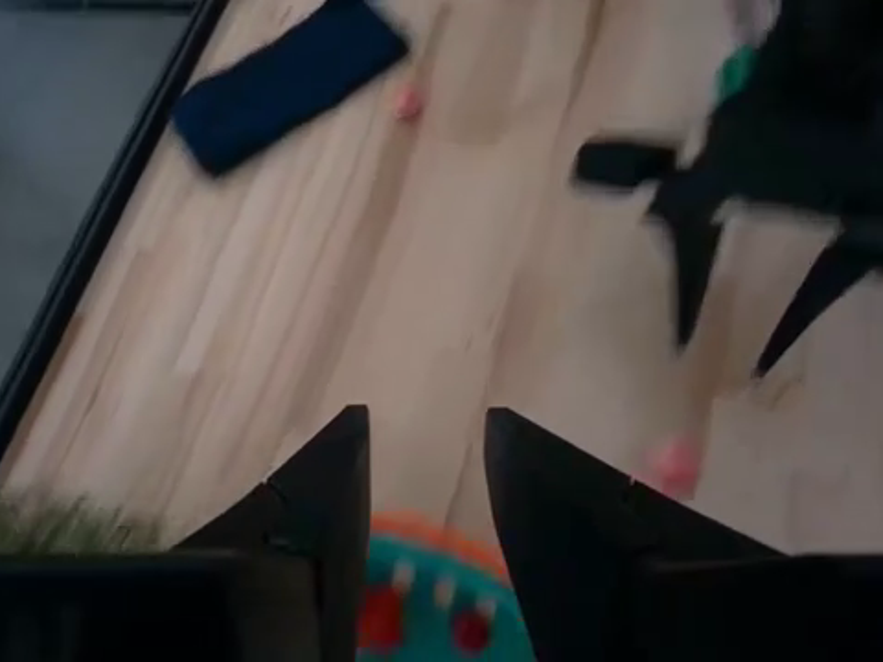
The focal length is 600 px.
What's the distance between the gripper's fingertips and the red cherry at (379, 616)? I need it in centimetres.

29 centimeters

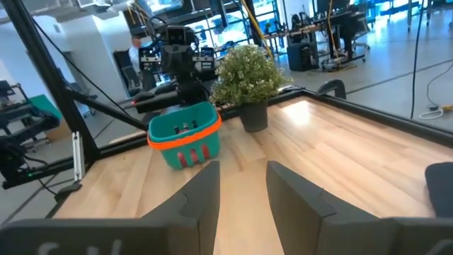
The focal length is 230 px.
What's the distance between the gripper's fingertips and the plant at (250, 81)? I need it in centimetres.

44 centimeters

